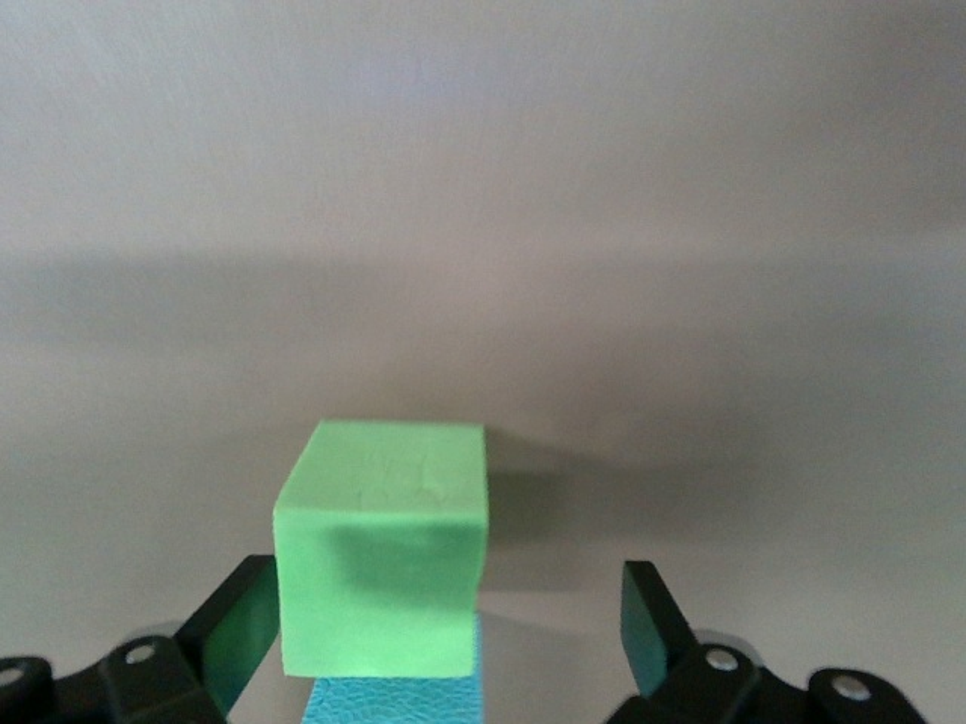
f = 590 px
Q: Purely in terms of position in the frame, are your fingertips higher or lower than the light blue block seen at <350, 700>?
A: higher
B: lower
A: A
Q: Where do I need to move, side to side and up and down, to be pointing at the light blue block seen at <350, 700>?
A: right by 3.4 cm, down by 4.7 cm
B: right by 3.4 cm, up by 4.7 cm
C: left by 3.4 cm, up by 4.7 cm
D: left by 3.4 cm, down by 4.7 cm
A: D
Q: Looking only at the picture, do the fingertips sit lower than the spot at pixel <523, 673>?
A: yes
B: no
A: B
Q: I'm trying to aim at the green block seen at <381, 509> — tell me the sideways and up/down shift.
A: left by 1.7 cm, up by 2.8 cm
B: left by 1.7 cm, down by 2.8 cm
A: A
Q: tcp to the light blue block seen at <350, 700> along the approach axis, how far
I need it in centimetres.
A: 1.9 cm
